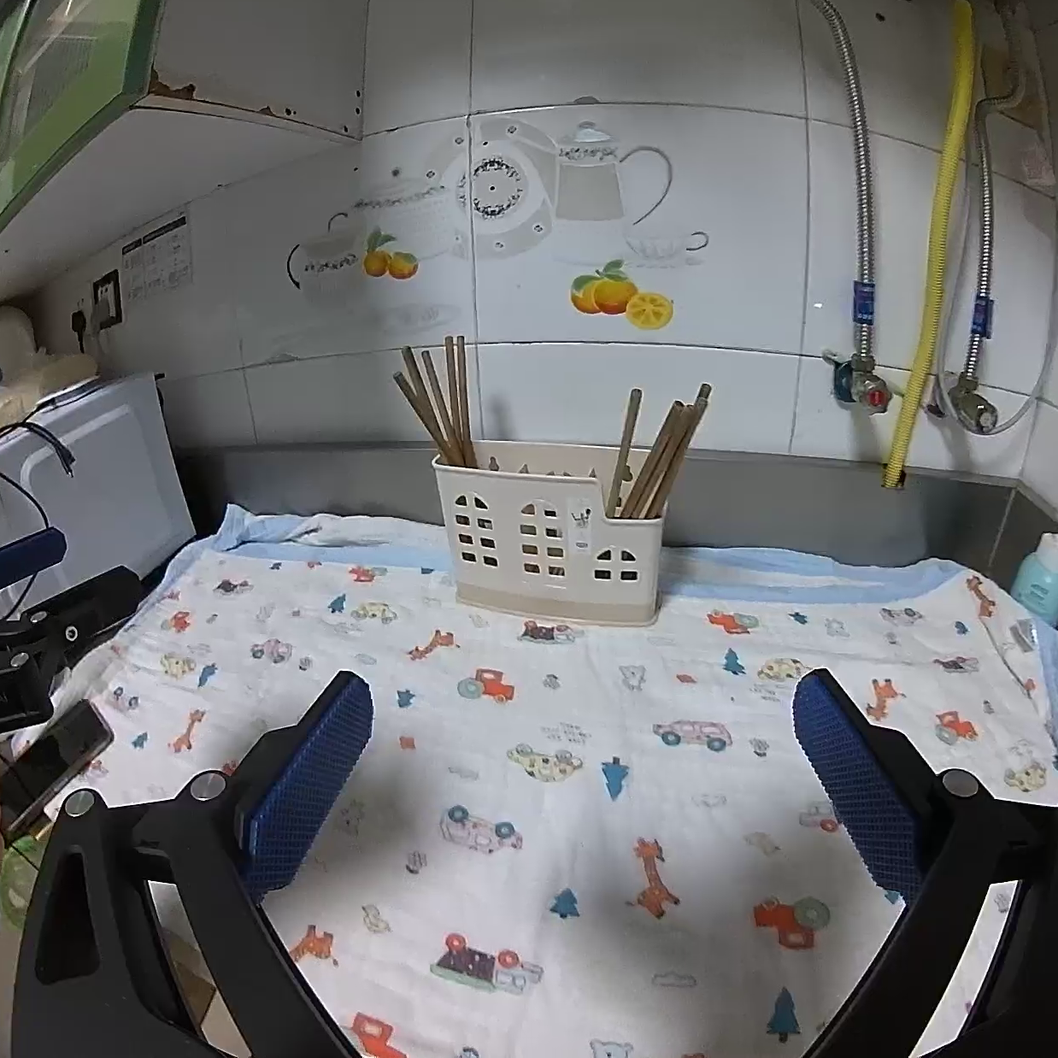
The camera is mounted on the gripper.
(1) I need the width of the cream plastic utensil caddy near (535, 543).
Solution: 0.188 m.
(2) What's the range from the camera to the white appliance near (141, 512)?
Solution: 0.494 m.
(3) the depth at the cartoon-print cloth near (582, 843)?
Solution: 0.278 m.
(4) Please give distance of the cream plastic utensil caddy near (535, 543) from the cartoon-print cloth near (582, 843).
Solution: 0.244 m.
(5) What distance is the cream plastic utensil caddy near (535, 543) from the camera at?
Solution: 0.439 m.
